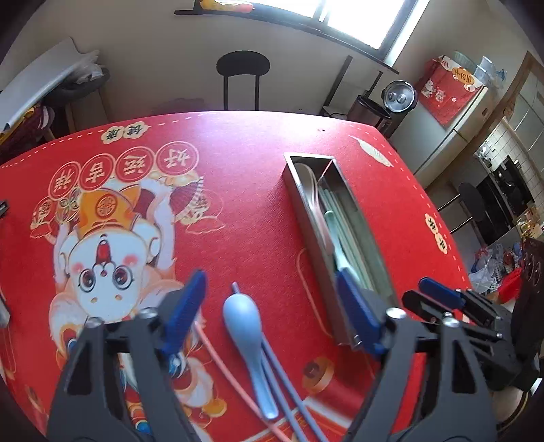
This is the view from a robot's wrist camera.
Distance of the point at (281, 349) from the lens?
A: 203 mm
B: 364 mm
A
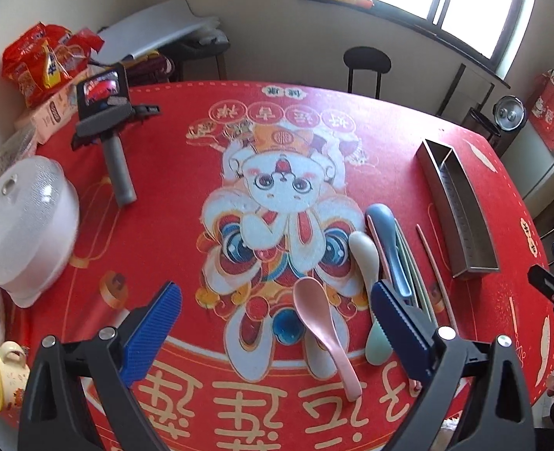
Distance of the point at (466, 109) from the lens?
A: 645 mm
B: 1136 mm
B
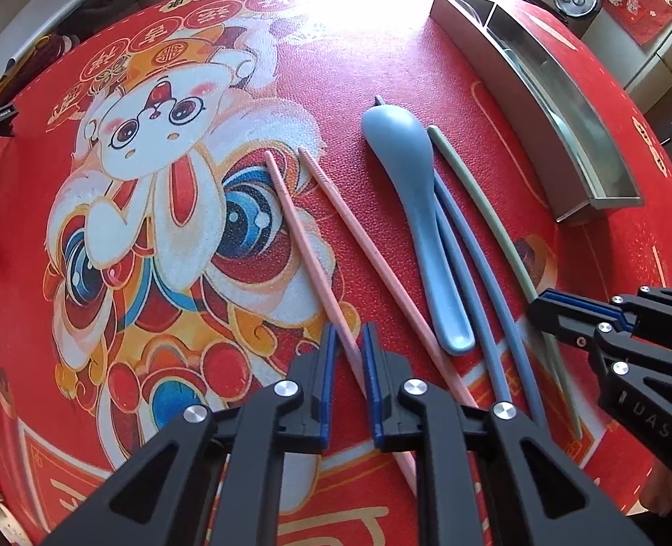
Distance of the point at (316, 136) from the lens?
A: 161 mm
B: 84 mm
A
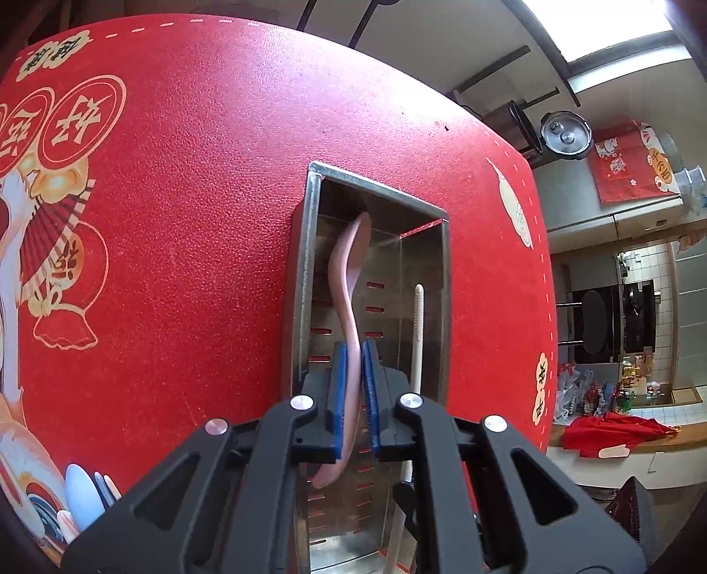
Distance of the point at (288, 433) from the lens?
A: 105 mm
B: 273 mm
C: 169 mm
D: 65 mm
D
